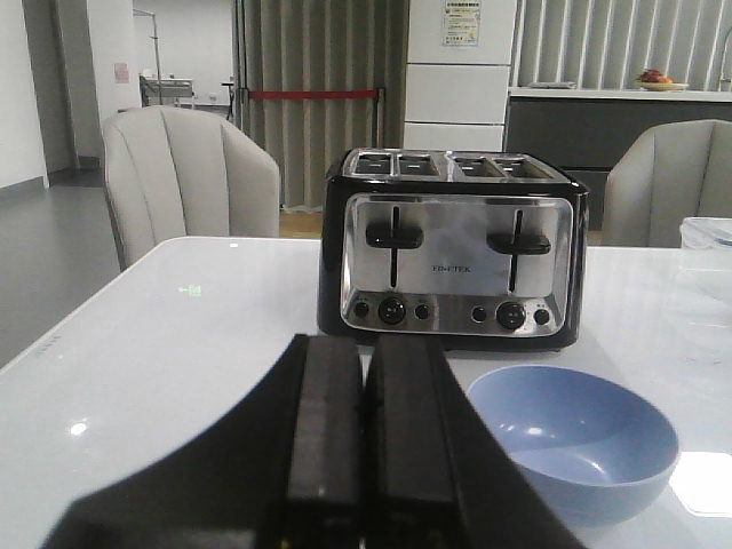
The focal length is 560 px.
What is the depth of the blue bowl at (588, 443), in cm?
39.0
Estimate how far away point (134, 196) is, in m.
1.389
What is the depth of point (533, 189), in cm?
51.5
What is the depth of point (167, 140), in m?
1.515
